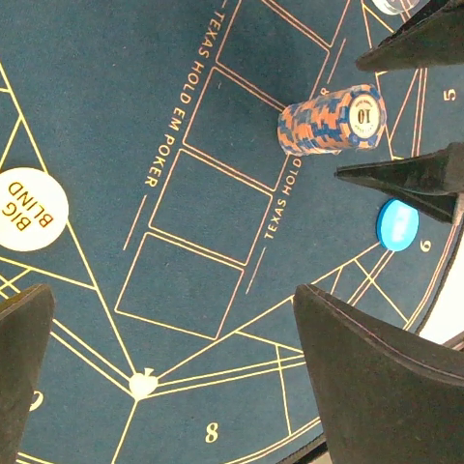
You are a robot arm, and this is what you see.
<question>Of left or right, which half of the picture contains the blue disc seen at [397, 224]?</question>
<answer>right</answer>
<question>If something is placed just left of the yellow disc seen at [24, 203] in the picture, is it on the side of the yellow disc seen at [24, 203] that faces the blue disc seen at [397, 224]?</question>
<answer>no</answer>
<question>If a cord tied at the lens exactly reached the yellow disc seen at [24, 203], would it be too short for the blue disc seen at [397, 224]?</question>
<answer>yes</answer>
